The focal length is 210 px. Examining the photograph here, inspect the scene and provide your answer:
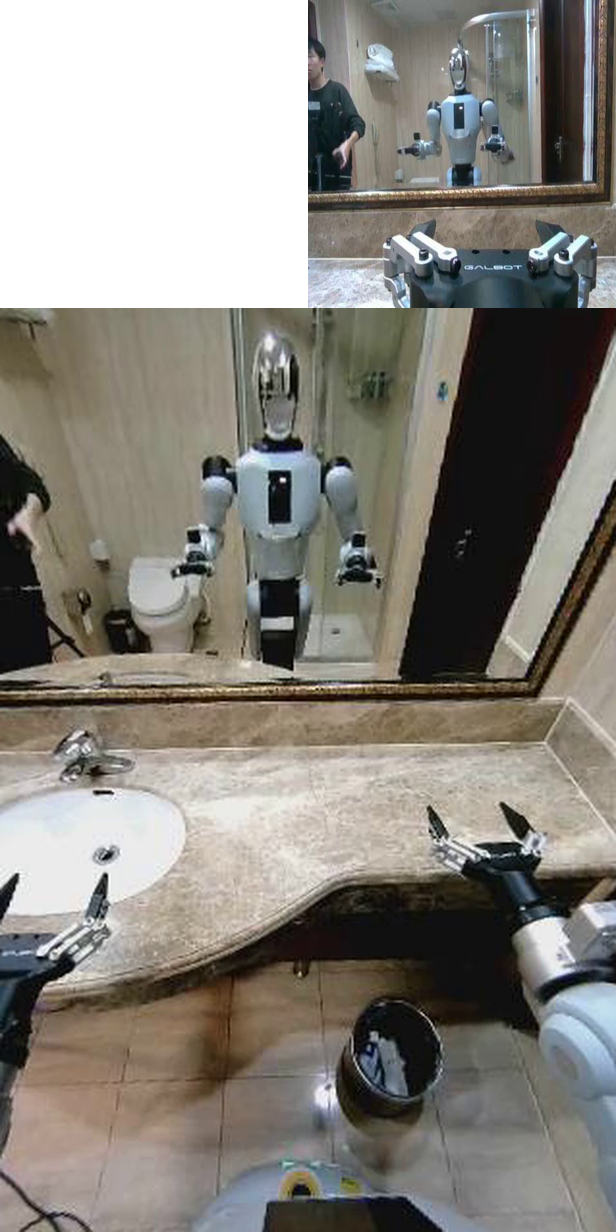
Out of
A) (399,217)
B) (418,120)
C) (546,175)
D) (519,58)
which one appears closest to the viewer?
(399,217)

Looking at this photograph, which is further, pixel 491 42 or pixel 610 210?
pixel 491 42

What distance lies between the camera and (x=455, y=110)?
3.337ft

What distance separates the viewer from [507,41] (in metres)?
1.406

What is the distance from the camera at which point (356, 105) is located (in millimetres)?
1408

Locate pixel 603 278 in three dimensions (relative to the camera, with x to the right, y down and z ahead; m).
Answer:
(0.380, 0.251, 0.527)

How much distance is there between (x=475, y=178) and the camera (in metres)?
1.076

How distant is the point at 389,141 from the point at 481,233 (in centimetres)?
124.8

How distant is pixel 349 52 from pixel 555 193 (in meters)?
1.366

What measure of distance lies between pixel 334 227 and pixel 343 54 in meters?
0.935

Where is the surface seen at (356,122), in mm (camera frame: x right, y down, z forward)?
(-575, -130, 1173)

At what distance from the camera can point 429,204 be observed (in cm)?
68.7

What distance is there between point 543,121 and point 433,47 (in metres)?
1.087

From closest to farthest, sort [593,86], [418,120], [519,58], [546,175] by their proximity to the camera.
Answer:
[593,86]
[546,175]
[519,58]
[418,120]

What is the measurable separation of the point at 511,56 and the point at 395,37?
0.991m

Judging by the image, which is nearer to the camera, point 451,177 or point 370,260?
point 370,260

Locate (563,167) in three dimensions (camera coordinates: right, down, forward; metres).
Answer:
(0.469, 0.048, 0.929)

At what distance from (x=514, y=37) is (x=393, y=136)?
43.20 inches

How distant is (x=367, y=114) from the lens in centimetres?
149.7

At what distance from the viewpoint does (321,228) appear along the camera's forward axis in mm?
749

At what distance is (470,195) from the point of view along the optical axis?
2.161 ft

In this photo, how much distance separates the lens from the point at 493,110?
3.195ft

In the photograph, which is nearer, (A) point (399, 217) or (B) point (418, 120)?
(A) point (399, 217)
